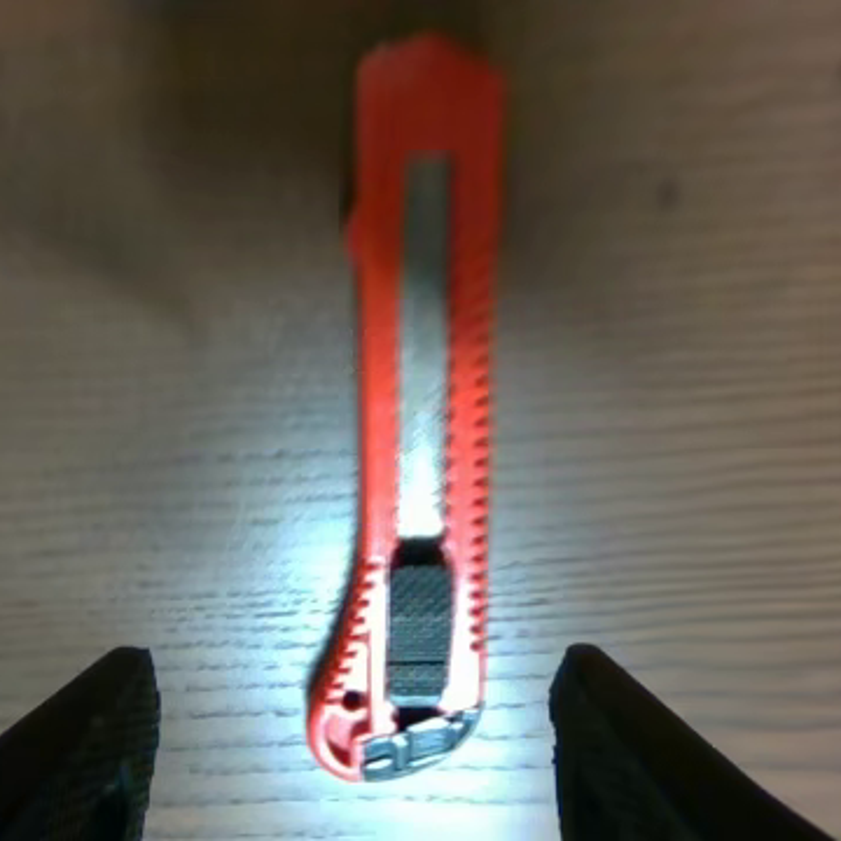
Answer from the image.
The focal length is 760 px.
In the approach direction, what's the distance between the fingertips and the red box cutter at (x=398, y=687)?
approx. 4.5 centimetres
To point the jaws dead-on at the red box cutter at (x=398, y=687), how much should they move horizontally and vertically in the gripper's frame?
right: 1.2 centimetres; down: 4.6 centimetres
